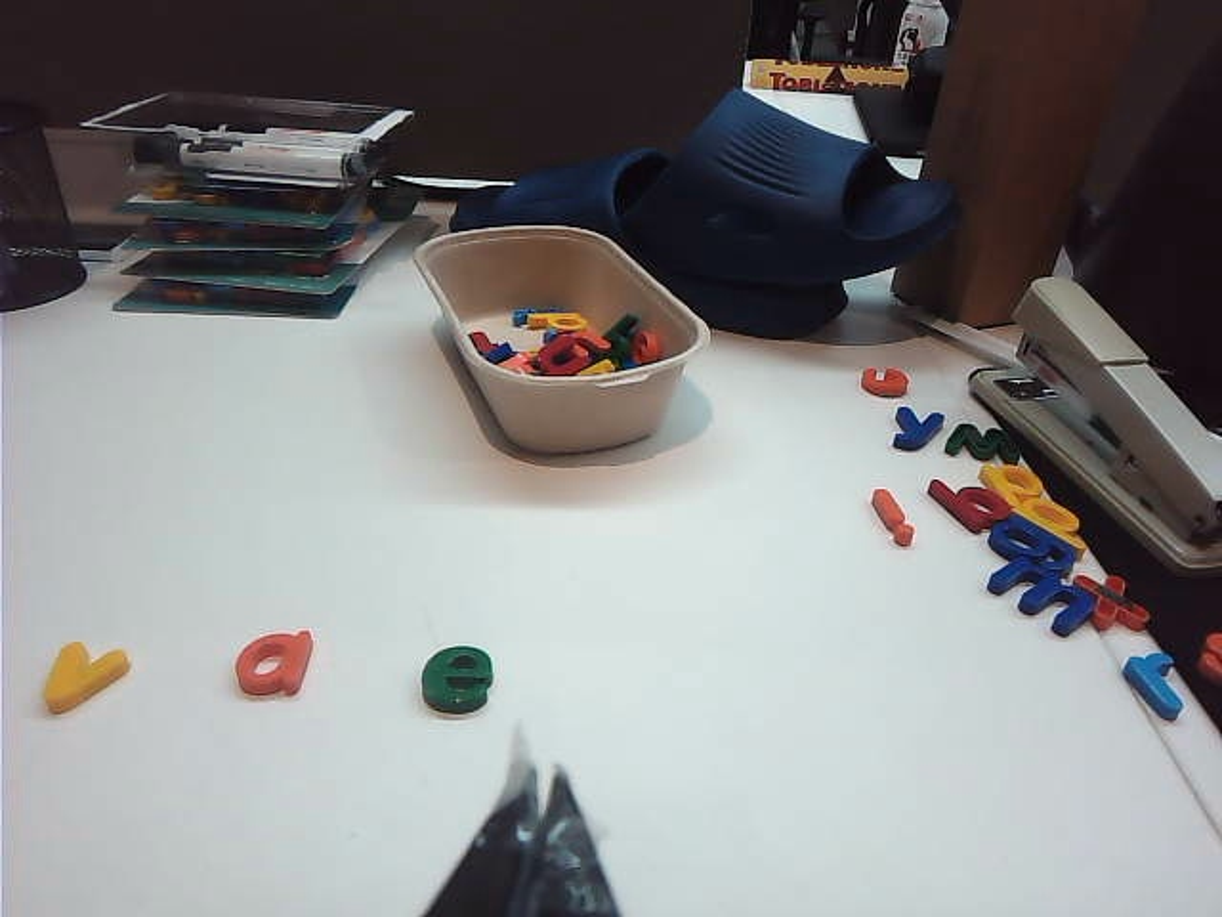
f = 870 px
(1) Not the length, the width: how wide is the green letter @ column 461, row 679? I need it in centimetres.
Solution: 2 centimetres
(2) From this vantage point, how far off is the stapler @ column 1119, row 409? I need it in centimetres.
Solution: 37 centimetres
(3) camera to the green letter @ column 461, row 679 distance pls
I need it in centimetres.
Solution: 28 centimetres
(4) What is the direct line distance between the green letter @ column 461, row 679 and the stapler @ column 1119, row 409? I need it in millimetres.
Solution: 294 millimetres
